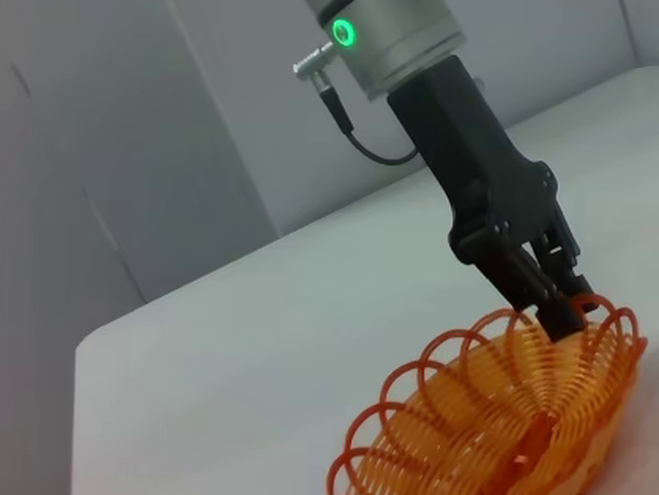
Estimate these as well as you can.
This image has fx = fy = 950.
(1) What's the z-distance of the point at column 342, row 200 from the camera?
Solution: Approx. 914 mm.
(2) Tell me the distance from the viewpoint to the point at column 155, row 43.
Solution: Approx. 1188 mm.
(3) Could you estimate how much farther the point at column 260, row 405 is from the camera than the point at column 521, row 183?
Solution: Approx. 183 mm.
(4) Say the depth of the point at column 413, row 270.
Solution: Approx. 702 mm.
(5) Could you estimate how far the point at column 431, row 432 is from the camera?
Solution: Approx. 469 mm.
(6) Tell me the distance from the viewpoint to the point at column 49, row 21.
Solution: Approx. 1155 mm.
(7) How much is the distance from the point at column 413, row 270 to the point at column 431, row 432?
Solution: Approx. 245 mm.
